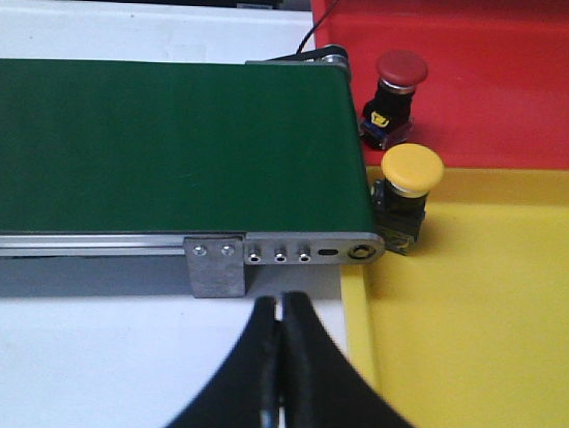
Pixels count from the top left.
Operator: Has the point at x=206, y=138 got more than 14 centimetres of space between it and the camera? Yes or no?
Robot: Yes
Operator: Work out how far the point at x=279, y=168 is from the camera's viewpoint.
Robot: 31.4 centimetres
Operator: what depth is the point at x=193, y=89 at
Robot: 35.1 centimetres
